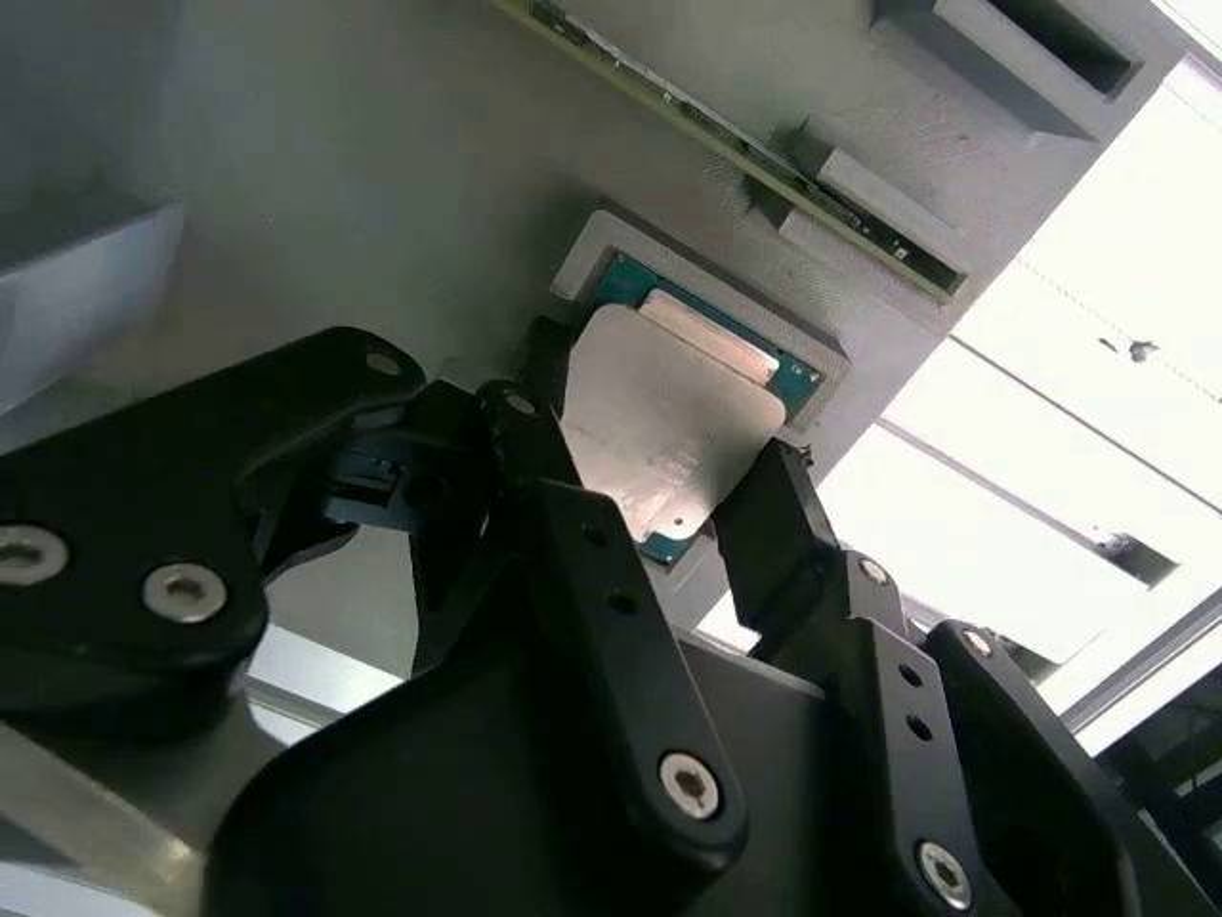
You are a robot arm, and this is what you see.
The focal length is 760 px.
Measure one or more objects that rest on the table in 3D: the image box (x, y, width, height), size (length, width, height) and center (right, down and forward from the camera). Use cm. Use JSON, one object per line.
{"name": "gray plastic slot holder", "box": [789, 130, 183, 147], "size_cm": [2.9, 0.6, 3.1], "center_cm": [4.4, -4.5, 12.9]}

